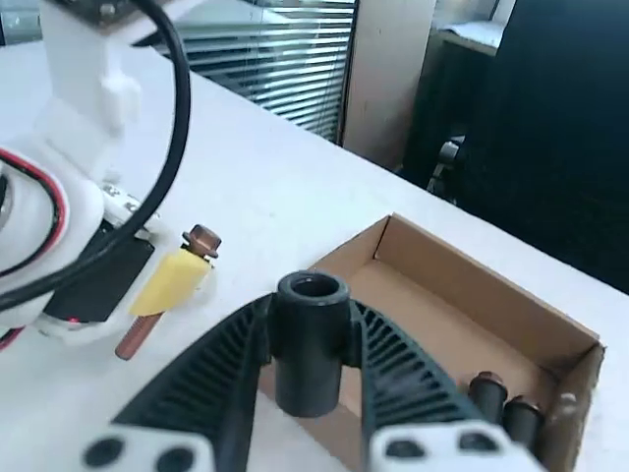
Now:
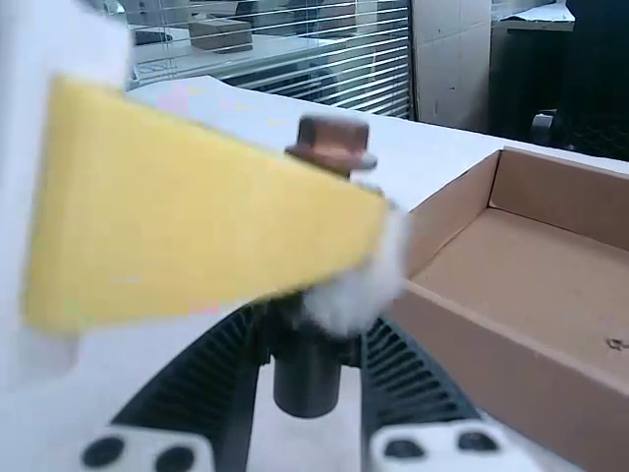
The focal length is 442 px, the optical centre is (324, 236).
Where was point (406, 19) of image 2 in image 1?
[352, 11]
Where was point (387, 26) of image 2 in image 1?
[333, 15]
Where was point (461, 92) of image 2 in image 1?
[390, 93]
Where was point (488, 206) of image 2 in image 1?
[374, 257]
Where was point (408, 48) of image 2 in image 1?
[349, 42]
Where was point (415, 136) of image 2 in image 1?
[332, 161]
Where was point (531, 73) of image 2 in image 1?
[455, 87]
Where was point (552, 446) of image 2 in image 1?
out of view
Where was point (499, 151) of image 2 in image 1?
[388, 217]
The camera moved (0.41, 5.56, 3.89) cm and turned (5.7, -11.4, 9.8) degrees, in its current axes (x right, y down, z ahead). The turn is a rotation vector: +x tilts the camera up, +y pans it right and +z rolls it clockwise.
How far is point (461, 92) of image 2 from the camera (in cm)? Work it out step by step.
Match in image 1: (390, 93)
Lens distortion: small
Corrected for the turn = (390, 93) rotated by (-5.7, 11.4, -9.8) degrees = (458, 118)
Parallax in y = 118 - 92 = 26 px
Pixels from centre = 118 - 236 = -118 px
Depth = (focal length × move down - pixels from centre × move ahead) / parallax = (442 × 5.56 - (-118) × 3.89) / 26 = (2457.52 - (-459.02)) / 26 = 2916.54 / 26 = 112.2 cm
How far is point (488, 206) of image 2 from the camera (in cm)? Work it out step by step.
Match in image 1: (374, 257)
Lens distortion: small
Corrected for the turn = (374, 257) rotated by (-5.7, 11.4, -9.8) degrees = (474, 286)
Parallax in y = 286 - 206 = 80 px
Pixels from centre = 286 - 236 = 50 px
Depth = (focal length × move down - pixels from centre × move ahead) / parallax = (442 × 5.56 - 50 × 3.89) / 80 = (2457.52 - 194.5) / 80 = 2263.02 / 80 = 28.3 cm
